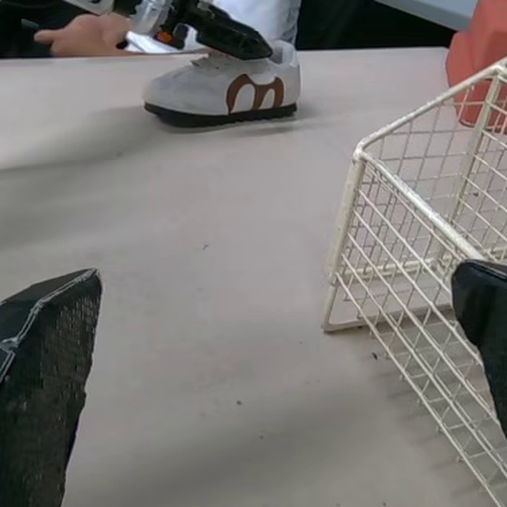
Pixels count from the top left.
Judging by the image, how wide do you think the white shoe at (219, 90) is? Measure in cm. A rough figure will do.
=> approximately 6 centimetres
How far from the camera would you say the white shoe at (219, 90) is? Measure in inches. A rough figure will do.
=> approximately 18 inches
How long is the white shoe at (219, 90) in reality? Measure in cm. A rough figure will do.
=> approximately 14 centimetres
